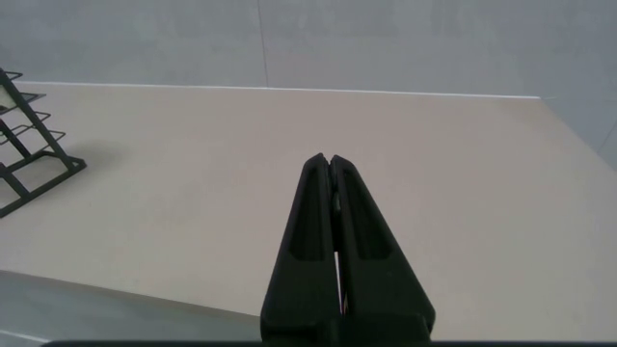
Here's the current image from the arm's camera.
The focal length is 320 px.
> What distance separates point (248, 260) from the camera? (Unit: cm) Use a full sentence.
The distance between the lens and point (248, 260) is 36.7 centimetres.
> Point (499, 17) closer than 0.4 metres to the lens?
No.
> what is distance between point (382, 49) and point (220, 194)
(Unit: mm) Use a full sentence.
The distance from point (382, 49) to point (220, 194) is 508 millimetres.
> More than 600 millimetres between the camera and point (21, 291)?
No.
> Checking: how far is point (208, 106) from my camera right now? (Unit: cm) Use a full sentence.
Seen from the camera, point (208, 106) lies at a depth of 68.3 centimetres.
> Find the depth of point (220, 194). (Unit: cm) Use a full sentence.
Relative to the camera, point (220, 194) sits at a depth of 45.8 centimetres.
